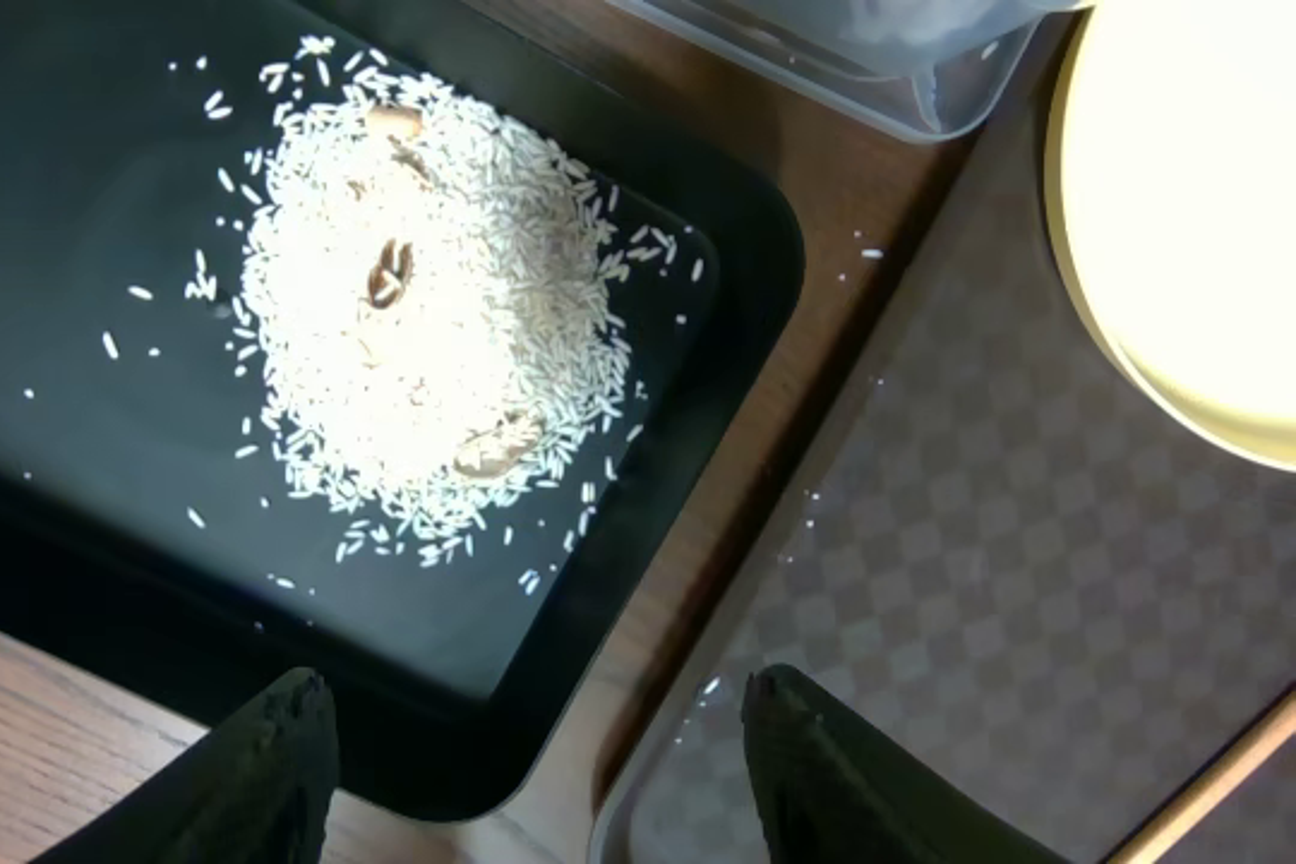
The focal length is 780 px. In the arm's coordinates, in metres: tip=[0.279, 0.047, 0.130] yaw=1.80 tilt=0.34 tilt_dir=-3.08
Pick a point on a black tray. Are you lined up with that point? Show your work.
Black tray: at (8, 195)
Spot straight below the gripper: (504, 492)
Offset right in the image ≈ -0.139 m
Offset up in the image ≈ 0.084 m
Image right, in the arm's axes = (cos(yaw), sin(yaw)) = (cos(1.80), sin(1.80)) = (-0.227, 0.974)
Image up, in the arm's axes = (-sin(yaw), cos(yaw)) = (-0.974, -0.227)
Move = offset right × image right + offset up × image up = -0.139 × (-0.227, 0.974) + 0.084 × (-0.974, -0.227) = (-0.050, -0.154) m
Target = tip + move = (0.279, 0.047) + (-0.050, -0.154) = (0.229, -0.107) m
Distance to move = √((-0.050)² + (-0.154)²) = 0.162 m
Lined up (within 0.02 m)? 0.162 ≥ 0.02, so no
